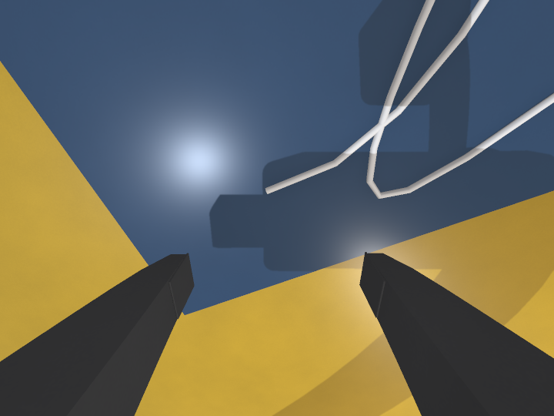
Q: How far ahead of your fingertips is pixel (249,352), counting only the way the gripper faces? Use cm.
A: 2.8 centimeters
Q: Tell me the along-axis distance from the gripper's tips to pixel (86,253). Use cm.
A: 3.2 centimeters
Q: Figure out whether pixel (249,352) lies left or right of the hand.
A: left
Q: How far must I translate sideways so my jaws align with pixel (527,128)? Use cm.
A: 11.6 centimeters right
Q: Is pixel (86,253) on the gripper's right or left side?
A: left
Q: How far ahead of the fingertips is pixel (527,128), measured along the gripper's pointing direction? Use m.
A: 0.028 meters
